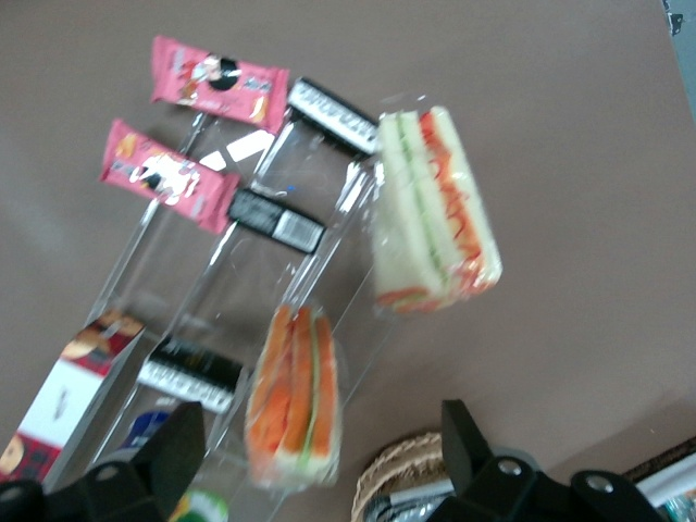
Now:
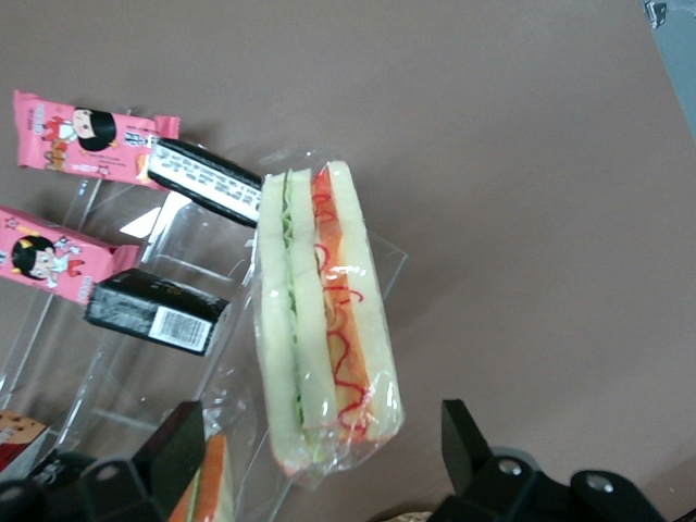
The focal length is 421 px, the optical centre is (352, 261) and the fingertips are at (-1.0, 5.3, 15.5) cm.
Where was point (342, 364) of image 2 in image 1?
[460, 235]
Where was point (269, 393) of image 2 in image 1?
[411, 246]
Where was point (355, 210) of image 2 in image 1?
[457, 139]
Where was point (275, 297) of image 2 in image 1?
[405, 191]
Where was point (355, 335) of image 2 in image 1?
[467, 218]
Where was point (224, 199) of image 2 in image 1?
[344, 130]
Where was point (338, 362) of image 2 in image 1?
[457, 233]
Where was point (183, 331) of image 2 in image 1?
[300, 233]
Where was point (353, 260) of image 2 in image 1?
[460, 172]
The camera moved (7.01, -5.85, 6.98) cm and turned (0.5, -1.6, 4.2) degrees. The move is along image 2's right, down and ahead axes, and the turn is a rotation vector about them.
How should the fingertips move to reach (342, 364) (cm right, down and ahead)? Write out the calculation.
Match in image 1: (460, 235)
Lens distortion: small
With the camera's turn undone = (460, 235) rotated by (-0.5, 1.6, -4.2) degrees = (470, 230)
Shift in y = 230 − 364 = -134 px
Pixels from centre = 230 − 261 = -31 px
Depth = (focal length × move down − pixels from centre × move ahead) / shift = (421 × (-5.85) − (-31) × 6.98) / (-134) = (-2462.85 − (-216.38)) / (-134) = -2246.47 / (-134) = 16.8 cm
Right of the camera = (x − centre x) × depth / focal length = (342 − 352) × 16.8 / 421 = -0.4 cm
Down from the camera = (y − centre y) × depth / focal length = (364 − 261) × 16.8 / 421 = 4.1 cm
From the fingertips = (right, down, depth) − fingertips = (-0.4, 4.1, 16.8) − (-1.0, 5.3, 15.5) = (0.6, -1.2, 1.3) cm
Between the fingers? maybe
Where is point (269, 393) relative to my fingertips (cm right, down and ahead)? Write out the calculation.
Match in image 1: (411, 246)
Lens distortion: small
With the camera's turn undone = (411, 246) rotated by (-0.5, 1.6, -4.2) degrees = (422, 245)
Shift in x = 422 − 269 = 153 px
Pixels from centre = 422 − 352 = 70 px
Depth = (focal length × move right − pixels from centre × move ahead) / shift = (421 × 7.01 − 70 × 6.98) / 153 = (2951.21 − 488.6) / 153 = 2462.61 / 153 = 16.1 cm
Right of the camera = (x − centre x) × depth / focal length = (269 − 352) × 16.1 / 421 = -3.2 cm
Down from the camera = (y − centre y) × depth / focal length = (393 − 261) × 16.1 / 421 = 5.0 cm
From the fingertips = (right, down, depth) − fingertips = (-3.2, 5.0, 16.1) − (-1.0, 5.3, 15.5) = (-2.2, -0.3, 0.6) cm
Between the fingers? maybe
